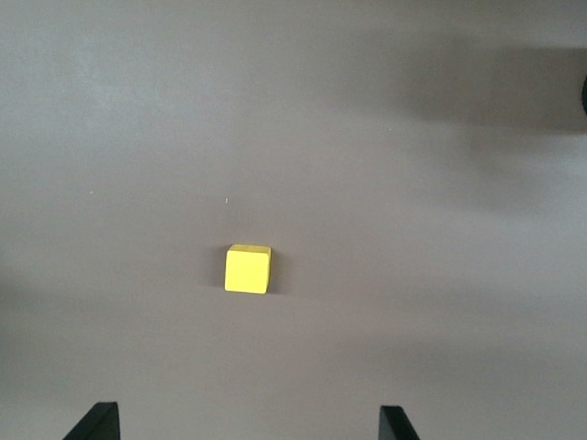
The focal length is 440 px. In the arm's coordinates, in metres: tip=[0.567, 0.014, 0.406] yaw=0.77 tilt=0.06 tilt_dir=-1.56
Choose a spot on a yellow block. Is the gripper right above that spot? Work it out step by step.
Yellow block: pixel (248, 260)
Where the gripper would land: (284, 251)
Gap right in the picture ≈ -0.041 m
Gap up in the picture ≈ -0.003 m
Picture right, in the arm's axes = (cos(yaw), sin(yaw)) = (cos(0.77), sin(0.77)) = (0.718, 0.696)
Picture up, in the arm's axes = (-sin(yaw), cos(yaw)) = (-0.696, 0.718)
Move = gap right * picture right + gap up * picture up = -0.041 * (0.718, 0.696) + (-0.003) * (-0.696, 0.718) = (-0.027, -0.031) m
New position = tip + move = (0.567, 0.014) + (-0.027, -0.031) = (0.540, -0.017) m
Length of the move = sqrt((-0.027)^2 + (-0.031)^2) = 0.041 m
Lined up (within 0.02 m)? 0.041 >= 0.02, so no
